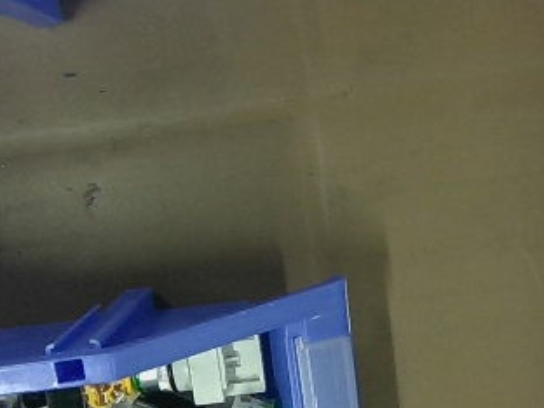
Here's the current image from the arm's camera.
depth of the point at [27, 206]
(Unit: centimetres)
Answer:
43.7 centimetres
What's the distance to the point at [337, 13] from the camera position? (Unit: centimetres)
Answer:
42.3 centimetres
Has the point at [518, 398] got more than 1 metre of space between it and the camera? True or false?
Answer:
false
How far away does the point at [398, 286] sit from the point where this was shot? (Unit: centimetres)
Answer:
43.5 centimetres
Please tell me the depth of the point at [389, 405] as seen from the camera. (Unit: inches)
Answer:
17.4 inches
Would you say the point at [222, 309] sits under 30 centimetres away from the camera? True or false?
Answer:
false
